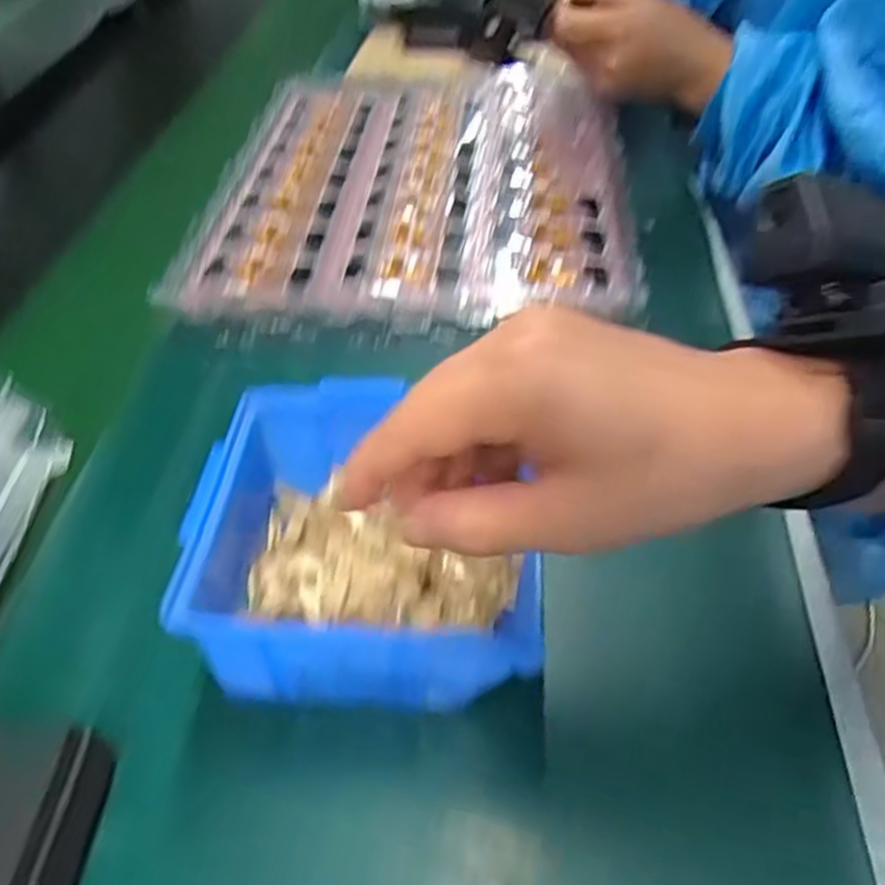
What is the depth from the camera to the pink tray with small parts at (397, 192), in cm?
60.1
